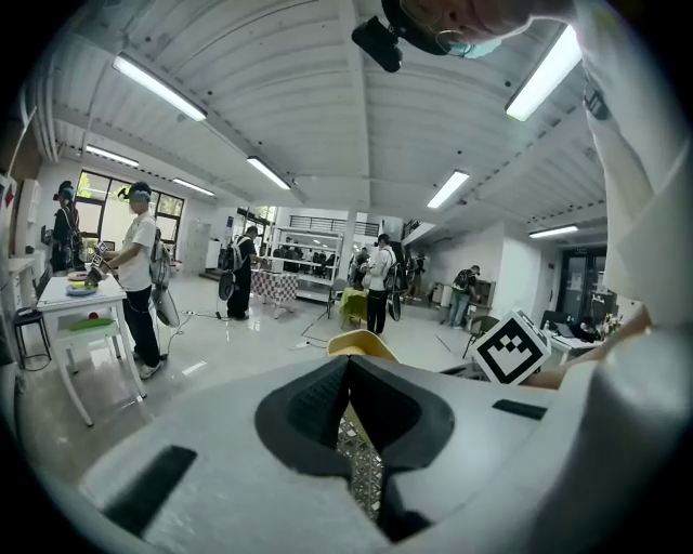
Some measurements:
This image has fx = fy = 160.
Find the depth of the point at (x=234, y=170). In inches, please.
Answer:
110.7 in.
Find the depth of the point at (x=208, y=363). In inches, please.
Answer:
47.7 in.
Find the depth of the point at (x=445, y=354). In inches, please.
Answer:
86.7 in.
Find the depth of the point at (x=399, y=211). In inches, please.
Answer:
164.2 in.
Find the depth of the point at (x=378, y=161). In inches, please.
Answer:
92.4 in.
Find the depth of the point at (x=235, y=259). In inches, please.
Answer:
83.1 in.
